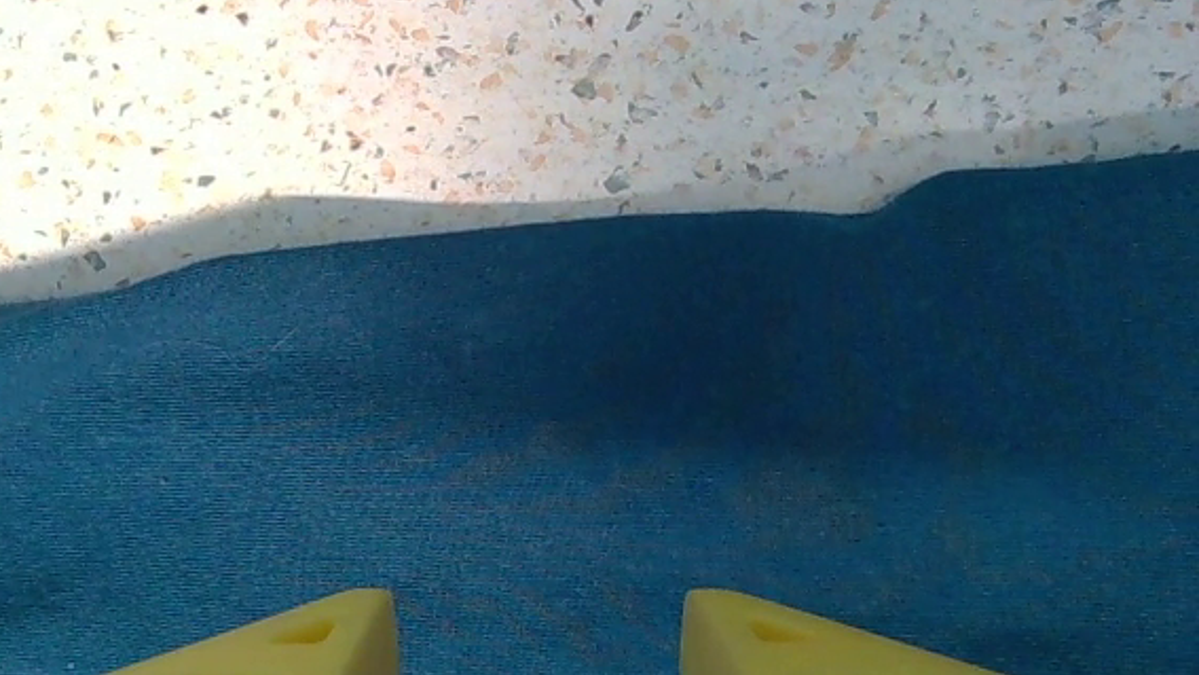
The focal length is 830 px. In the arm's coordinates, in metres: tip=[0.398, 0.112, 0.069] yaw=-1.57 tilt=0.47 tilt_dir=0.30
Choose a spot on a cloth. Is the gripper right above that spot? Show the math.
Cloth: at (910, 422)
Spot straight below the gripper: (576, 527)
Error right in the image ≈ 0.053 m
Error up in the image ≈ 0.018 m
Image right, in the arm's axes = (cos(yaw), sin(yaw)) = (cos(-1.57), sin(-1.57)) = (0.001, -1.000)
Image up, in the arm's axes = (-sin(yaw), cos(yaw)) = (1.000, 0.001)
Move = error right × image right + error up × image up = 0.053 × (0.001, -1.000) + 0.018 × (1.000, 0.001) = (0.018, -0.053) m
Goal = tip + move = (0.398, 0.112) + (0.018, -0.053) = (0.416, 0.059) m
Length of the move = √(0.018² + (-0.053)²) = 0.056 m
Lined up (within 0.02 m)? 0.056 ≥ 0.02, so no
